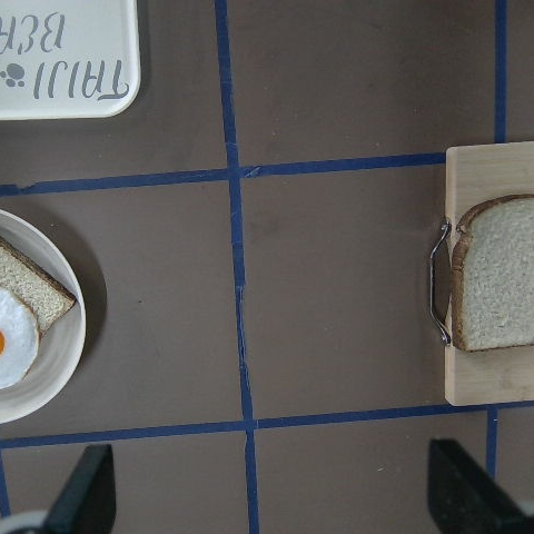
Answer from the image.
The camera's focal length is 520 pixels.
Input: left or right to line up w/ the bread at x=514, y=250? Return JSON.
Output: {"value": "right"}
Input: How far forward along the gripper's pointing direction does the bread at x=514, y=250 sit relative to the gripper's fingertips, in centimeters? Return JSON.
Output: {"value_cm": 29.2}
